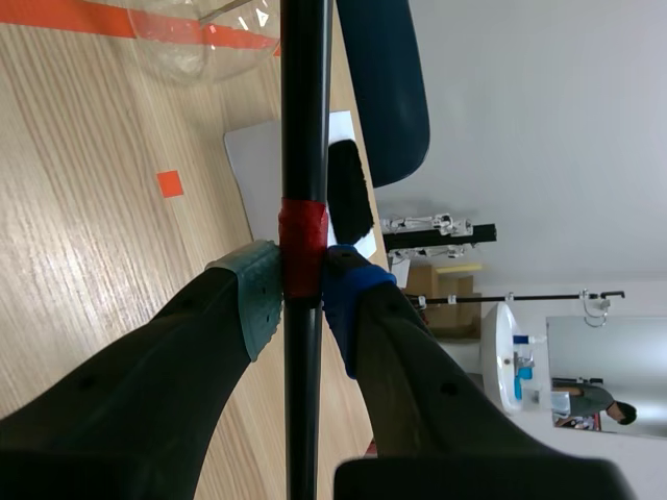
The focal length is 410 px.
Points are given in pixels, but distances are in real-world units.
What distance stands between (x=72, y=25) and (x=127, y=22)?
0.141 feet

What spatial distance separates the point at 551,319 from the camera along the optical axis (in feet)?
8.21

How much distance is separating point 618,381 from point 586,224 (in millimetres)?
951

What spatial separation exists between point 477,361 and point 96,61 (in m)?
2.32

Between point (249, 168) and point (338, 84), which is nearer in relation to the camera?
point (249, 168)

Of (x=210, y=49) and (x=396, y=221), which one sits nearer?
(x=210, y=49)

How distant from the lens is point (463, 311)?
253.1cm

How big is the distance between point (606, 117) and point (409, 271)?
54.16 inches

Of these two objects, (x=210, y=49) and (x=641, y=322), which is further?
(x=641, y=322)

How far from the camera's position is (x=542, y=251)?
2.30 metres

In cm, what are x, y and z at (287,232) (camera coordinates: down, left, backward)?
(-0.4, 1.6, -12.2)

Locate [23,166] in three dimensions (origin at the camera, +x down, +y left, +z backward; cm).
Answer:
(-4.5, 17.6, -22.3)

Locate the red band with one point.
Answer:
[303, 249]

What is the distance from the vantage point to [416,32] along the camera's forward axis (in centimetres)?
133.5

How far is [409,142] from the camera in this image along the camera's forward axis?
70.8cm

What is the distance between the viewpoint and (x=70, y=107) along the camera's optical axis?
247 mm

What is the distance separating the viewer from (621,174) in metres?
1.68

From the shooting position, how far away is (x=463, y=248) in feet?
6.85
